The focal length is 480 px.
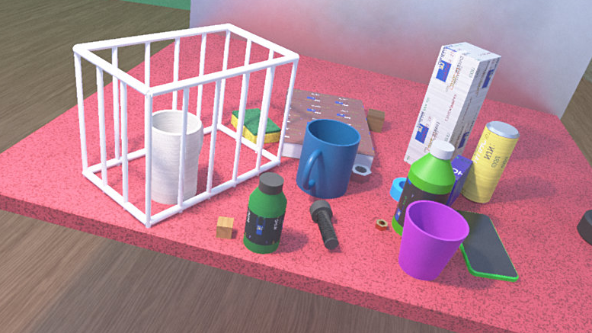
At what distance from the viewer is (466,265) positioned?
0.660m

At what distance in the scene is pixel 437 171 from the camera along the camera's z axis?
63.9 centimetres

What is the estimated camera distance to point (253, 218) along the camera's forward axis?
59.0cm

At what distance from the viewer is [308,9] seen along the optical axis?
123.9 centimetres

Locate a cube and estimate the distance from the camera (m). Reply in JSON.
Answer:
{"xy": [224, 228], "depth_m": 0.618}

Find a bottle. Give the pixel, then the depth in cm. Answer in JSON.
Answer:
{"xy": [265, 215], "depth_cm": 58.1}

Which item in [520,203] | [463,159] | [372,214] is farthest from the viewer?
[520,203]

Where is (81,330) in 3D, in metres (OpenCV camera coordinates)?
(-0.542, 0.415, 1.231)

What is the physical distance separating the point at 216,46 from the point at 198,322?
0.735 metres

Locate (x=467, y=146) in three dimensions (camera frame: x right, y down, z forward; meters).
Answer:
(0.355, -0.041, 0.991)

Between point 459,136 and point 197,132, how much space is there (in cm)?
45.7

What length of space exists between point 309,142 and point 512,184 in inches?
16.68

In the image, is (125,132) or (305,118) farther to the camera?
(305,118)

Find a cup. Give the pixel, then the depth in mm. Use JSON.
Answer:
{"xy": [425, 248], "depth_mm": 587}

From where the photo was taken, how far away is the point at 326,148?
697 mm

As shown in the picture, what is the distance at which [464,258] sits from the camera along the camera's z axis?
671 mm

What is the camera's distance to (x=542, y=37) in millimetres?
1160

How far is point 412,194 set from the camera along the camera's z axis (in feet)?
2.170

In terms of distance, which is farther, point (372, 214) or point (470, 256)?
point (372, 214)

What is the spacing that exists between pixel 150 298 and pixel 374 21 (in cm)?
96.2
